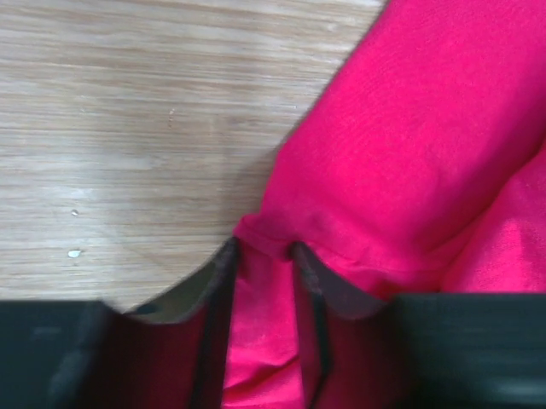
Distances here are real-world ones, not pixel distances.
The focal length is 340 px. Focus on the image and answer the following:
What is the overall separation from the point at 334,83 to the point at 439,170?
67 millimetres

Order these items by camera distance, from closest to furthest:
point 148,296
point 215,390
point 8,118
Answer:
point 215,390, point 8,118, point 148,296

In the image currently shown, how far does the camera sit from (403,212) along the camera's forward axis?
16.2 cm

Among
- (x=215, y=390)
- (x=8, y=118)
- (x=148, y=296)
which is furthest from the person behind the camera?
(x=148, y=296)

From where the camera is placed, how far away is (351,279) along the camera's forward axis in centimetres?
16.5

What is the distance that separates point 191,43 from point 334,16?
0.058 m

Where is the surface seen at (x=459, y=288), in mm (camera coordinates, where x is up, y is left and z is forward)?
(-39, -89, 159)

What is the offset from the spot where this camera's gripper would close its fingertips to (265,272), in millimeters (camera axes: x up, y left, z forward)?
(-13, 0, 7)

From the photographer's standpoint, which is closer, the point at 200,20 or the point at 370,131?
the point at 200,20

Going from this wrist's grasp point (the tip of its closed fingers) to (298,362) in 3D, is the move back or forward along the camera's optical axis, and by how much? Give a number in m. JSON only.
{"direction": "forward", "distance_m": 0.022}

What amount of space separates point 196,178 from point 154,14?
63mm

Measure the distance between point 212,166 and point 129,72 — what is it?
47mm

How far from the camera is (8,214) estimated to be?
13.1 centimetres

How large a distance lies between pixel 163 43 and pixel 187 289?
0.303 ft

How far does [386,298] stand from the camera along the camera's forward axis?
0.169 meters

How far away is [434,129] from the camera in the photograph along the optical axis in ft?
0.505

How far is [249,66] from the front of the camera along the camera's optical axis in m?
0.133

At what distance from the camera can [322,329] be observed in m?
0.063

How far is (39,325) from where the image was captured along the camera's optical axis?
0.032 m

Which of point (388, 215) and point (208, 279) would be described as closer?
point (208, 279)

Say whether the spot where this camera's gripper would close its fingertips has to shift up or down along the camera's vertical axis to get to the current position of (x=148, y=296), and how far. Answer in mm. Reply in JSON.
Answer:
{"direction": "down", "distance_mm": 23}

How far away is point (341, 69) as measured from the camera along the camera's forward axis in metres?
0.140

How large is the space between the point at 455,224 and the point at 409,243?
26 millimetres

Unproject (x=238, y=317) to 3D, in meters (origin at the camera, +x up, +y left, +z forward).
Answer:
(-0.053, 0.017, 0.161)

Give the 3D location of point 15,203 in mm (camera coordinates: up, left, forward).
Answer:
(1, 102, 130)

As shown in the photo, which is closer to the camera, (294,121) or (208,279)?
(208,279)

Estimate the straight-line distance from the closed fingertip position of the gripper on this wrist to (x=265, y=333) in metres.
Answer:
0.047
